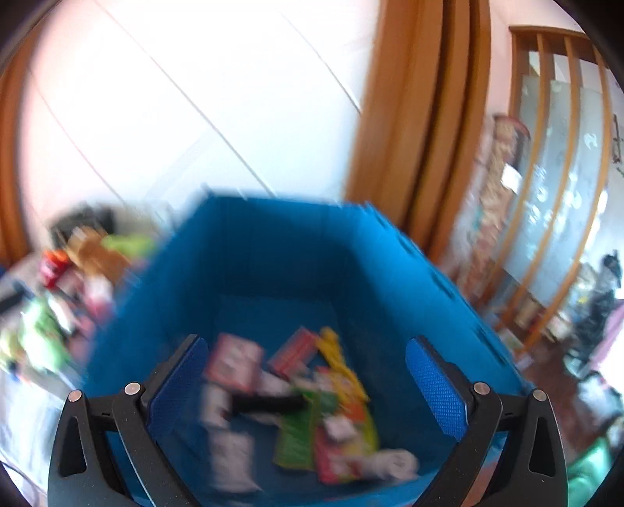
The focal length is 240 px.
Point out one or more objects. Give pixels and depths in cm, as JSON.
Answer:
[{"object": "red box", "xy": [234, 360], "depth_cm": 40.4}, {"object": "blue crate", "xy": [273, 249], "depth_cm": 58.3}, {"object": "green-yellow packet", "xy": [343, 394], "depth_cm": 39.8}]

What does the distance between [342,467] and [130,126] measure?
3.386ft

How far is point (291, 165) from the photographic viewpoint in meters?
0.740

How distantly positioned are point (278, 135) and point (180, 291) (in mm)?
586

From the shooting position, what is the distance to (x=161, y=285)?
0.247 m

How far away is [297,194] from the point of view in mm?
798

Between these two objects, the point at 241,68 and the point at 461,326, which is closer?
the point at 461,326

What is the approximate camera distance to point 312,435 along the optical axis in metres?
0.309

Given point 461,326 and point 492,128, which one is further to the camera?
point 492,128

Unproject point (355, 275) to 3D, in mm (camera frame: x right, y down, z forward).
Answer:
(114, 22, 556)

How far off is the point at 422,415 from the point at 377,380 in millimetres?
136

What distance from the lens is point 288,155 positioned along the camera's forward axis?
721 mm

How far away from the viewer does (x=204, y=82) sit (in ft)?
1.733

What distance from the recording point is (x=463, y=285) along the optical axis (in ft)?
3.128

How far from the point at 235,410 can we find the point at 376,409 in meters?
0.252

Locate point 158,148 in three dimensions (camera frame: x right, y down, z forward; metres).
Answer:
(-0.476, -0.378, 0.600)

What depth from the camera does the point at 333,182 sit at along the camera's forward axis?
800 millimetres

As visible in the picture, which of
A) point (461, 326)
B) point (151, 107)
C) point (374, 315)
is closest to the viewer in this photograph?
point (461, 326)
